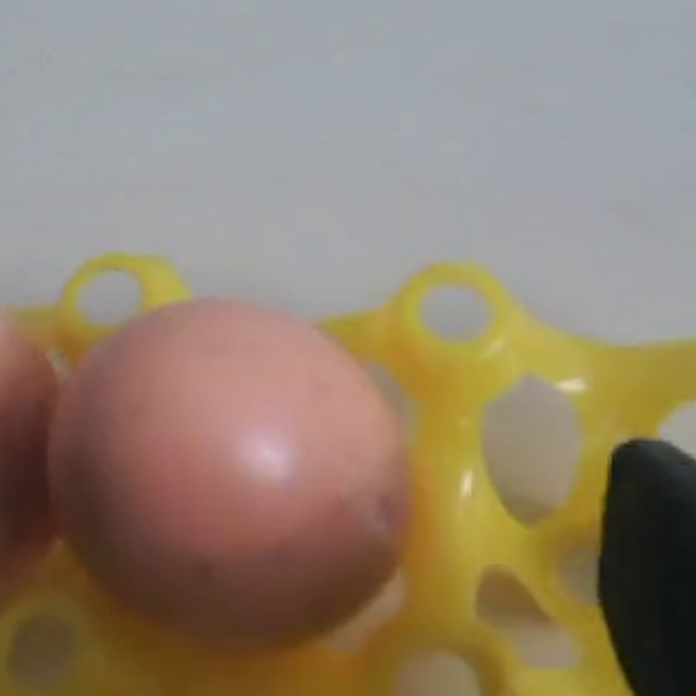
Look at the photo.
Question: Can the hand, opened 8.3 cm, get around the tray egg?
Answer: yep

